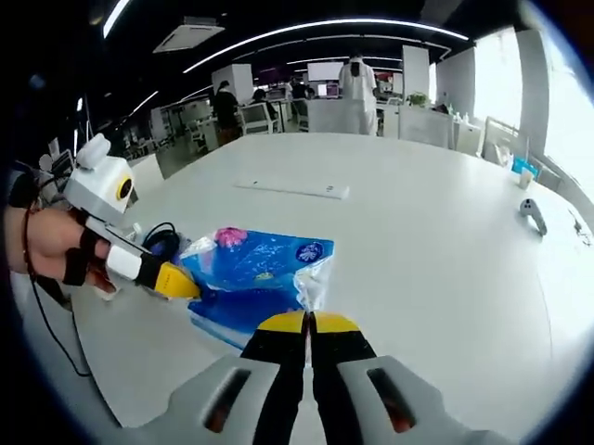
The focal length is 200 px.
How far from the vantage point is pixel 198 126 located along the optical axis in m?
3.574

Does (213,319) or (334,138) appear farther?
(334,138)

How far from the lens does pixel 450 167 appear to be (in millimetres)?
523

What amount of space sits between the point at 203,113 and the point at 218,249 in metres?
6.094

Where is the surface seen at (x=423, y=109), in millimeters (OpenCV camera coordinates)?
(832, -823, 1014)

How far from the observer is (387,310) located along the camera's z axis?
0.203 metres

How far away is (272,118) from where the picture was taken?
2.656 metres

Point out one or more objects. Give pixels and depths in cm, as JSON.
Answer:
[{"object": "long white strip", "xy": [290, 188], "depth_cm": 45.3}, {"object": "white desk", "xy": [427, 232], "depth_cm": 29.7}]

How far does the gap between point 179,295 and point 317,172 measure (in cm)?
44.8

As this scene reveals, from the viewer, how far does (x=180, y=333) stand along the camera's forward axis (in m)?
0.190

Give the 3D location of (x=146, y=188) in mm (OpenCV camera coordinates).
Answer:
(-1696, -400, 1540)

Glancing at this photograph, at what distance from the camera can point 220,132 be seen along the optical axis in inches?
125.68

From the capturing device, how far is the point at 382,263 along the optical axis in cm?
25.9

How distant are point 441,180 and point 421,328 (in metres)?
0.446

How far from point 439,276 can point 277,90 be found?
12.527ft

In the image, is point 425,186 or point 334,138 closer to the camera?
point 425,186

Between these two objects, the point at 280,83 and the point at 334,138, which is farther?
the point at 280,83

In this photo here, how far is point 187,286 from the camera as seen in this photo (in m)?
0.149
